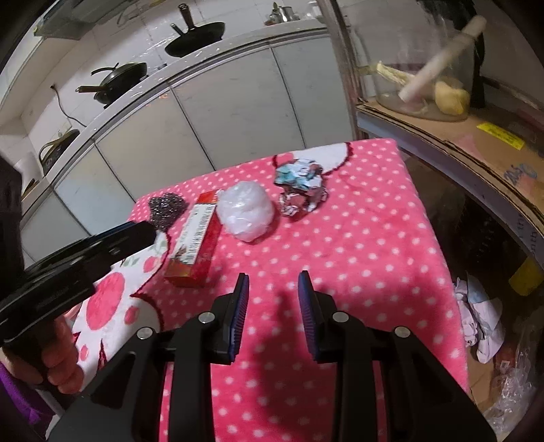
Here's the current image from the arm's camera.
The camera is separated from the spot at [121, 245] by 112 millimetres.
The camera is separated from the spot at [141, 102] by 560 millimetres.
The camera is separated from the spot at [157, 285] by 225 millimetres.
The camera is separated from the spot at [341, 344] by 66 millimetres.
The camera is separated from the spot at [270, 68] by 622 millimetres.
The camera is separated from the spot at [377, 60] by 275 millimetres.
